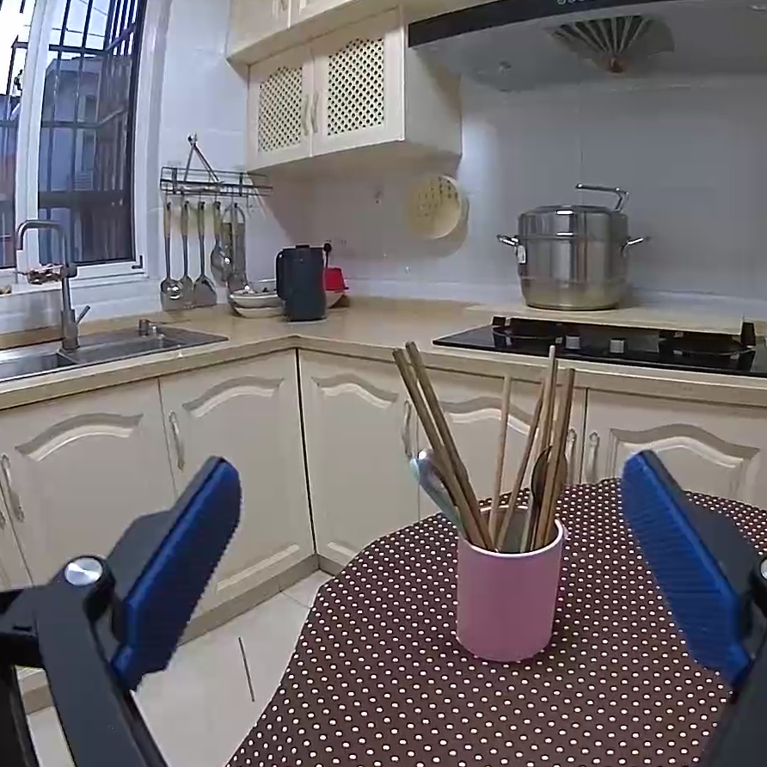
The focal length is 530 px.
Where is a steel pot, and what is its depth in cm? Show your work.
Location: (573, 257)
Edges: (519, 277), (628, 234)
Size in the image = sqrt((628 - 519)^2 + (277 - 234)^2) = 117 px
Physical size ≈ 28.5 cm
Distance = focal length * physical size / size in the image = 530 * 28.5 / 117 = 129.1 cm
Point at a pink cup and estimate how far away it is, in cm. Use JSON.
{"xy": [508, 599], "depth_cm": 35.0}
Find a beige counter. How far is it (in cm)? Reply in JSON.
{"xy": [270, 341], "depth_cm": 136.4}
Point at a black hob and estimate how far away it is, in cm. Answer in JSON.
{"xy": [605, 341], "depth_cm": 109.2}
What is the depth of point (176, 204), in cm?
166.0
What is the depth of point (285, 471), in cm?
141.9
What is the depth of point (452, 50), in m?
1.255
